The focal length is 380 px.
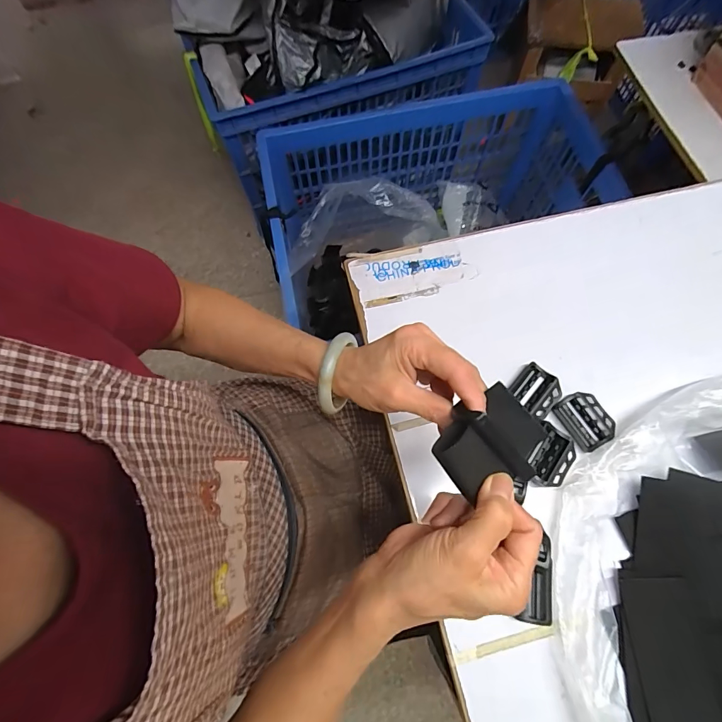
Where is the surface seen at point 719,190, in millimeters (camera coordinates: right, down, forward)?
(493, -234, 525)

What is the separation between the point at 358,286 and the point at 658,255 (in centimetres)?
38.4

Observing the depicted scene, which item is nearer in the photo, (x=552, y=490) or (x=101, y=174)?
(x=552, y=490)

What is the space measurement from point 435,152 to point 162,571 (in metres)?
1.191

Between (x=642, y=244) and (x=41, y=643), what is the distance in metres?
0.648

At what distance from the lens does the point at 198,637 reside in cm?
21.1

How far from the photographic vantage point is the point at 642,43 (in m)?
0.734

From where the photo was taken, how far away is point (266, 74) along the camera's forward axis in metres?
1.008

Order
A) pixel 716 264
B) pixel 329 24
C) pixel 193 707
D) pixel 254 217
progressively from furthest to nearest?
pixel 254 217 → pixel 329 24 → pixel 716 264 → pixel 193 707

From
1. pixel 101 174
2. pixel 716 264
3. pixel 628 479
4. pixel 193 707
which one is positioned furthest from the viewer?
pixel 101 174

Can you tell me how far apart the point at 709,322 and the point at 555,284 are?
0.191m

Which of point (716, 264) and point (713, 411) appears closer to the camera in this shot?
point (713, 411)

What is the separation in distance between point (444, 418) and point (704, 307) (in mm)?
438

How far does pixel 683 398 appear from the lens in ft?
1.314

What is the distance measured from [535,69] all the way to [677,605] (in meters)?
1.445

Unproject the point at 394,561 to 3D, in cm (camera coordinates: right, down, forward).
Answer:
(2.1, 12.7, 24.2)

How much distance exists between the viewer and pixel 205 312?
35.0 cm

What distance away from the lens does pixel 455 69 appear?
108.4cm

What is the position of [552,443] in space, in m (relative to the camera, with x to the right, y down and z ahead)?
(0.206, 0.089, 0.410)

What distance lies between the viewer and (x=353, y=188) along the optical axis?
0.848 meters

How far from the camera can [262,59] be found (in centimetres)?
102.9

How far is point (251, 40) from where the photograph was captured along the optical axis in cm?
105.7

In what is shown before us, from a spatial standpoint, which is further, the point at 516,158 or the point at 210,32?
the point at 516,158
